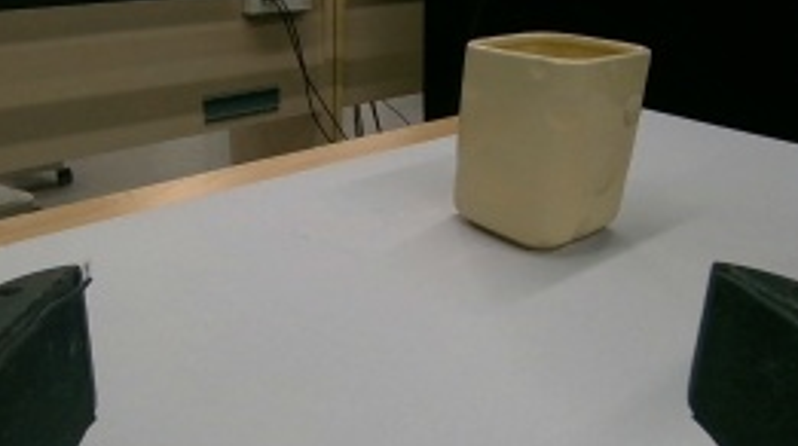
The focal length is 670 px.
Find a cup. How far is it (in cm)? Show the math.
Position in the image: (551, 135)
Edges: (458, 130), (631, 152)
Size in the image = sqrt((631 - 458)^2 + (152 - 130)^2) = 174 px
Real size ≈ 9.8 cm
Distance from the camera = focal length * real size / size in the image = 670 * 9.8 / 174 = 37.7 cm
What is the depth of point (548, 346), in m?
0.30
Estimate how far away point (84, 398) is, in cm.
9.3
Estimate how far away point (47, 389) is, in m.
0.08
